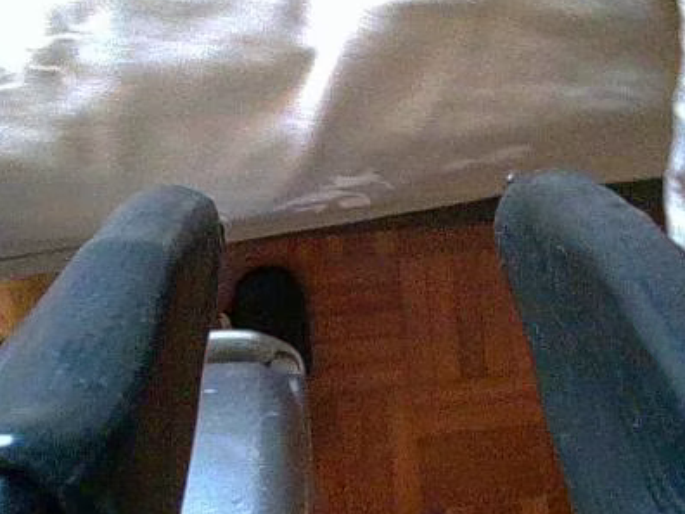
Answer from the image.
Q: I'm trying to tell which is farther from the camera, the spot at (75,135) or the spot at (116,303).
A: The spot at (75,135).
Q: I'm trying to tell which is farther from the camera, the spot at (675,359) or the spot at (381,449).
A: The spot at (381,449).
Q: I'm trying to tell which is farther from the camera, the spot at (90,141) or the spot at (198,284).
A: The spot at (90,141).
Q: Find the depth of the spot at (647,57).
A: About 239 millimetres.
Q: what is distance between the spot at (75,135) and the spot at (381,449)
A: About 529 millimetres.
